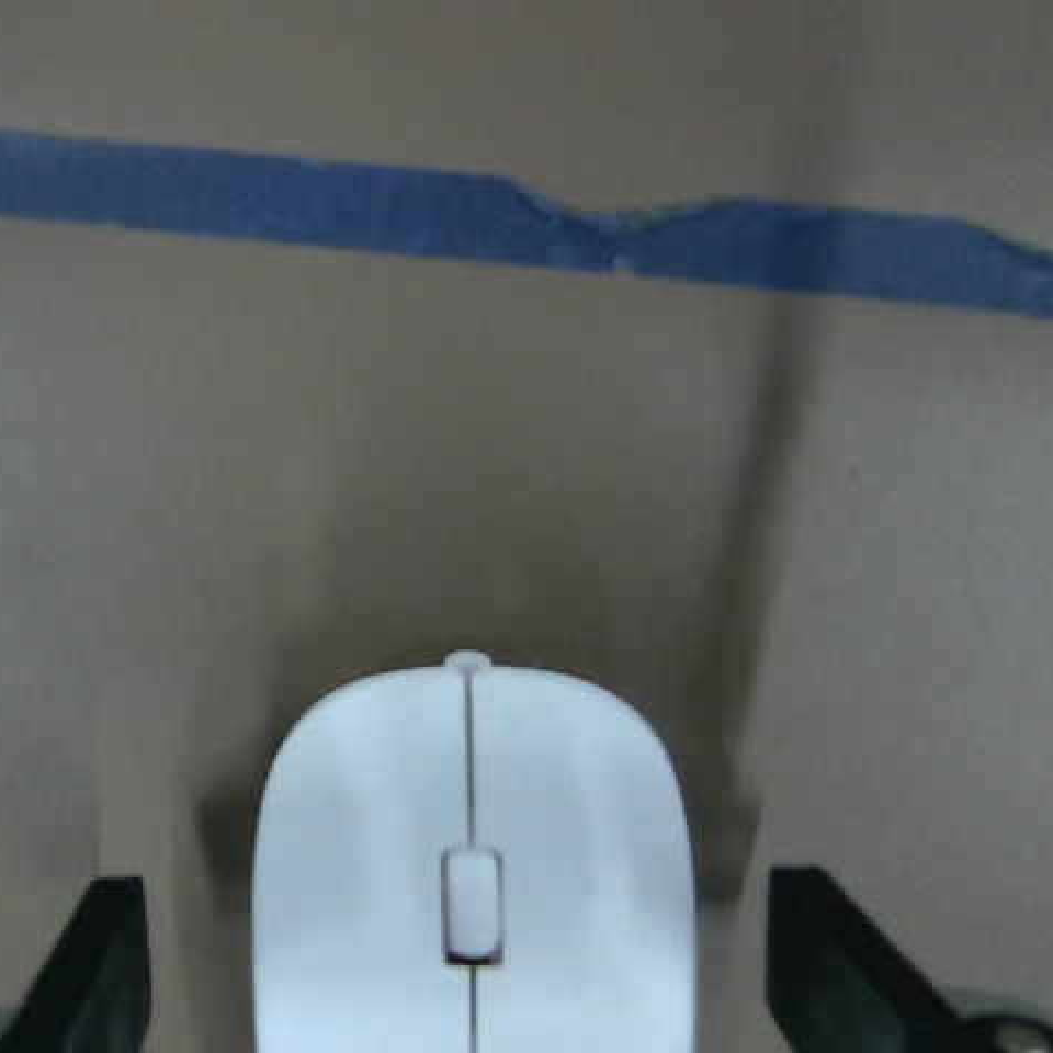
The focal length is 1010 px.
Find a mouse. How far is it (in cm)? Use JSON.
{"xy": [474, 854], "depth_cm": 12.6}
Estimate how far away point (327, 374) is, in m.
0.13
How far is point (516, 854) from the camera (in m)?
0.13
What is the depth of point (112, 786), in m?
0.15
